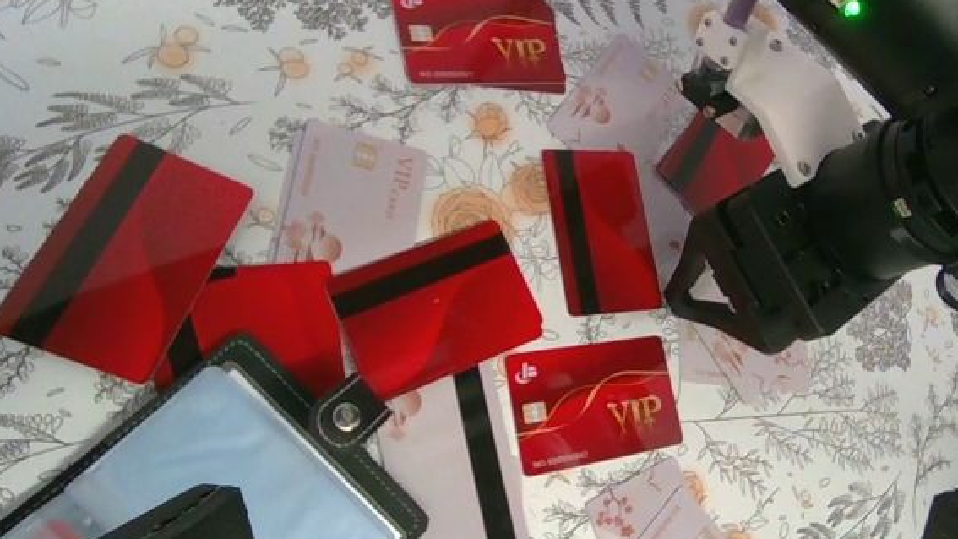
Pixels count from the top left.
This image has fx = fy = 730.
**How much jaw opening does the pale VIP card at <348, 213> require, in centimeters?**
5.6 cm

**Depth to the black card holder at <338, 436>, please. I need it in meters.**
0.255 m

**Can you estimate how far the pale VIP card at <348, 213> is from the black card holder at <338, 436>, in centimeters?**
10.1 cm

